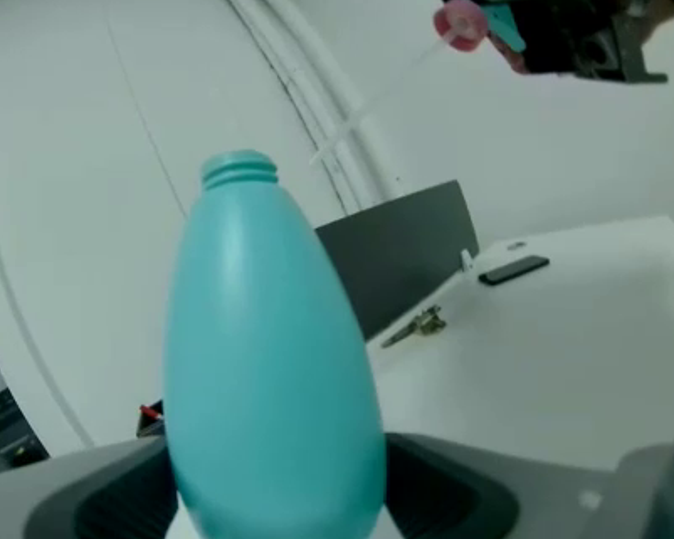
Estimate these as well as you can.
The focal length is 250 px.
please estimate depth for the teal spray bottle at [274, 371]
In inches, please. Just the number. 1.8
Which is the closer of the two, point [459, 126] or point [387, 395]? point [387, 395]
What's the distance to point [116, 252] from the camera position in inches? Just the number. 16.8
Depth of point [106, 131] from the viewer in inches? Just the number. 17.3
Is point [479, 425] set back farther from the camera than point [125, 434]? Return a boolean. False
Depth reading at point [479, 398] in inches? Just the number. 10.5
